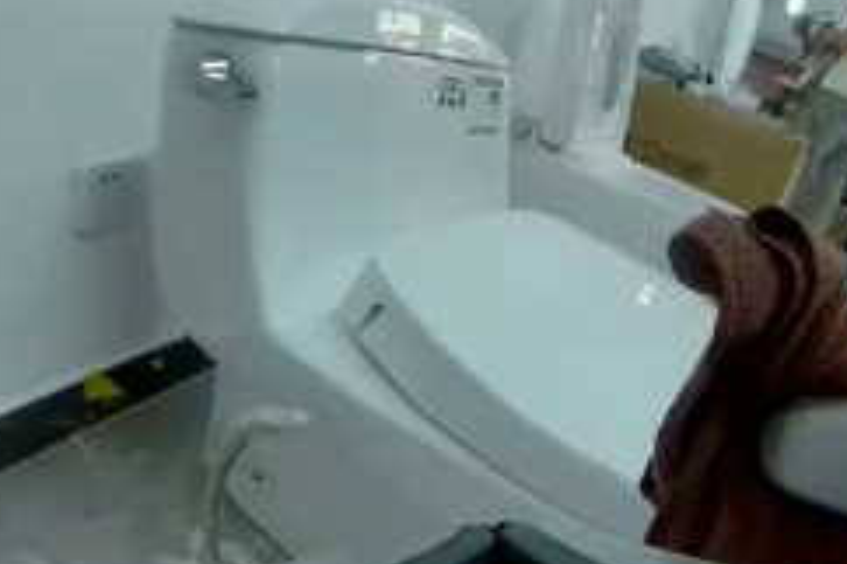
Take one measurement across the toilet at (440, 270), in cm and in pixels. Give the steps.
Physical size: about 51.4 cm
Edge pixels: (161, 280), (648, 263)
Size in pixels = sqrt((648 - 161)^2 + (280 - 263)^2) = 487 px
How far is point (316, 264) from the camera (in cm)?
45.5
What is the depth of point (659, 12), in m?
2.366
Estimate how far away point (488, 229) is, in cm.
51.7
